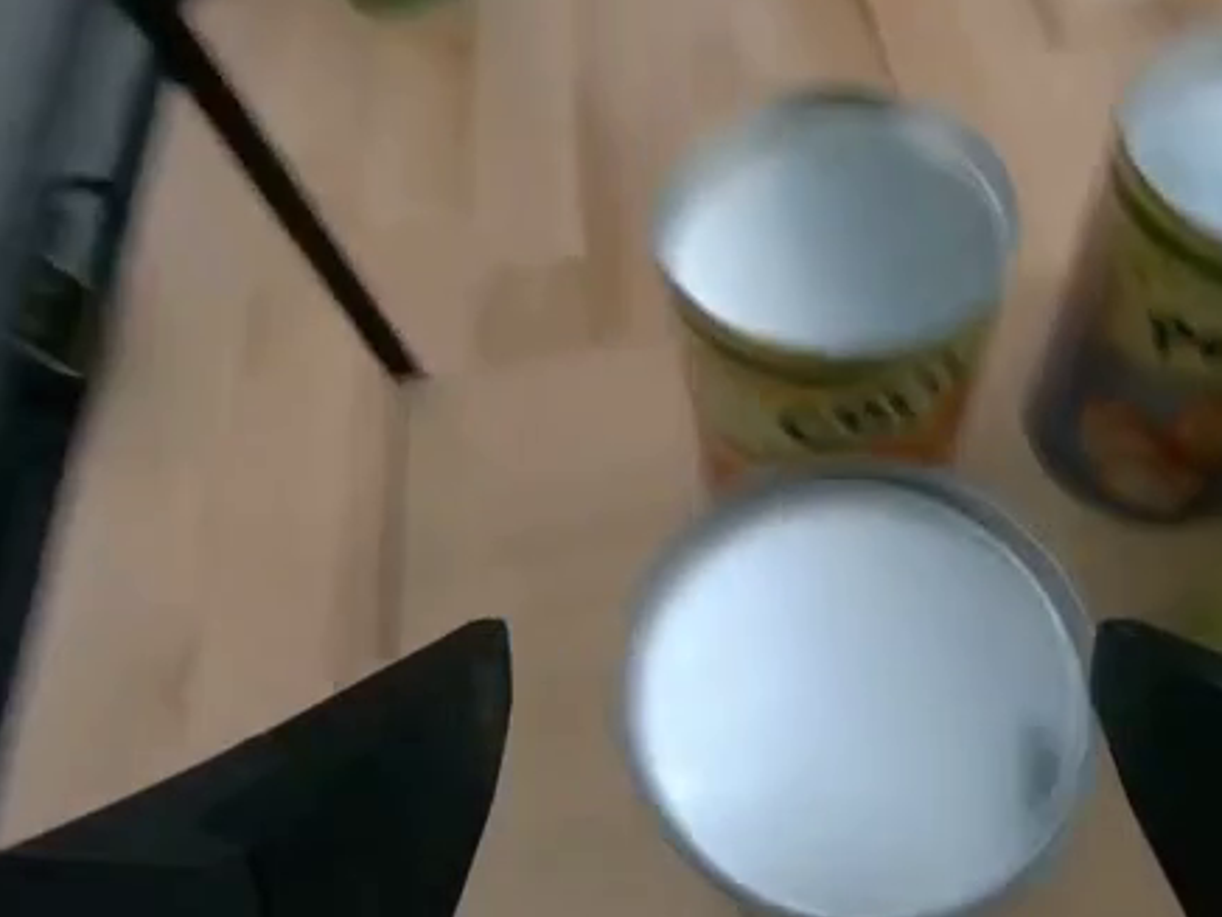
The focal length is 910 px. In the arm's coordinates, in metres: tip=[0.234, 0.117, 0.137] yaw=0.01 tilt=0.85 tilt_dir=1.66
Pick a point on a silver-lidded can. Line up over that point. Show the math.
Silver-lidded can: at (853, 702)
Spot straight below the gripper: (821, 705)
Error right in the image ~ 0.004 m
Error up in the image ~ 0.001 m
Image right, in the arm's axes = (cos(yaw), sin(yaw)) = (cos(0.01), sin(0.01)) = (1.000, 0.010)
Image up, in the arm's axes = (-sin(yaw), cos(yaw)) = (-0.010, 1.000)
Move = error right * image right + error up * image up = 0.004 * (1.000, 0.010) + 0.001 * (-0.010, 1.000) = (0.004, 0.001) m
Goal = tip + move = (0.234, 0.117) + (0.004, 0.001) = (0.238, 0.118) m
Length of the move = sqrt(0.004**2 + 0.001**2) = 0.004 m
Lined up before the move (within 0.02 m)? 0.004 < 0.02, so yes
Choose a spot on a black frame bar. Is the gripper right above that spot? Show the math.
Black frame bar: at (262, 172)
Spot straight below the gripper: (821, 705)
Error right in the image ~ -0.123 m
Error up in the image ~ 0.129 m
Image right, in the arm's axes = (cos(yaw), sin(yaw)) = (cos(0.01), sin(0.01)) = (1.000, 0.010)
Image up, in the arm's axes = (-sin(yaw), cos(yaw)) = (-0.010, 1.000)
Move = error right * image right + error up * image up = -0.123 * (1.000, 0.010) + 0.129 * (-0.010, 1.000) = (-0.124, 0.128) m
Goal = tip + move = (0.234, 0.117) + (-0.124, 0.128) = (0.110, 0.245) m
Length of the move = sqrt((-0.124)**2 + 0.128**2) = 0.178 m
Lined up (within 0.02 m)? 0.178 >= 0.02, so no
